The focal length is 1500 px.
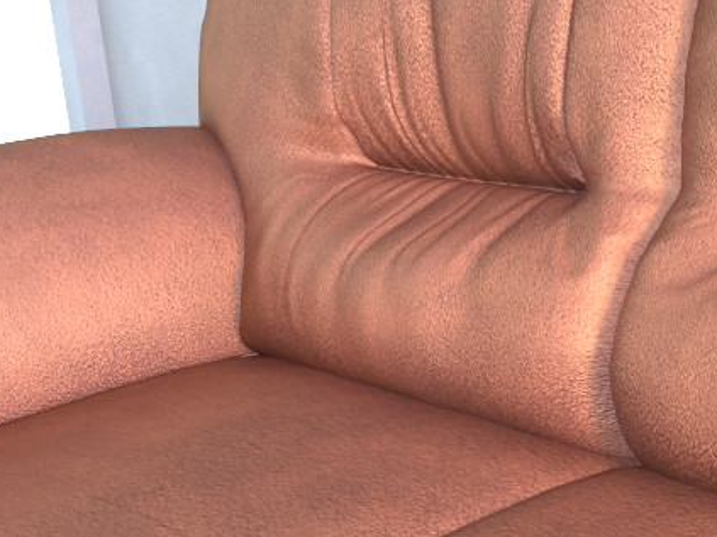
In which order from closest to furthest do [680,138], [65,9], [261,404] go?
[680,138] < [261,404] < [65,9]

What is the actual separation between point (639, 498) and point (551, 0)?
400mm

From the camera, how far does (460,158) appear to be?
4.40ft

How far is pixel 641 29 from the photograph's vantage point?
111 centimetres

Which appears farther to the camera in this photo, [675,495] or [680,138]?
[680,138]

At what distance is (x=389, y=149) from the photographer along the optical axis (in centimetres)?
141

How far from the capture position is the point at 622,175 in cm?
112

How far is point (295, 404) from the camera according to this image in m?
1.26

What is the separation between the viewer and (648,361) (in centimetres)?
101

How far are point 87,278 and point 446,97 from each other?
15.4 inches

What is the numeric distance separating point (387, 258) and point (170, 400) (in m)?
0.24

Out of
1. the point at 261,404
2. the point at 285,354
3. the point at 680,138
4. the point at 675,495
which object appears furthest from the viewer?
the point at 285,354

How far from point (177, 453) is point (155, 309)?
303 mm

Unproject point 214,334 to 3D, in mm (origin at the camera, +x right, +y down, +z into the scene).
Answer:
(-143, 65, 1497)

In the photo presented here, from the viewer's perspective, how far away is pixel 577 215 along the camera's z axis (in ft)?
3.74

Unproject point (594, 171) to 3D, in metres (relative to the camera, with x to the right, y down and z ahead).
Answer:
(0.18, -0.07, 1.15)

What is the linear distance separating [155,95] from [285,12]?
95.8 inches

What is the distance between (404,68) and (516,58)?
0.49ft

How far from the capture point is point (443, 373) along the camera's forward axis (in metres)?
1.19

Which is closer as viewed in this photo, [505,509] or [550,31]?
[505,509]

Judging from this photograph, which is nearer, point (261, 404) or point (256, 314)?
point (261, 404)

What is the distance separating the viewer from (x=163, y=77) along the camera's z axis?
12.4 ft

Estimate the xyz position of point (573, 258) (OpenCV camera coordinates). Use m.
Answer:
(0.16, -0.01, 1.11)
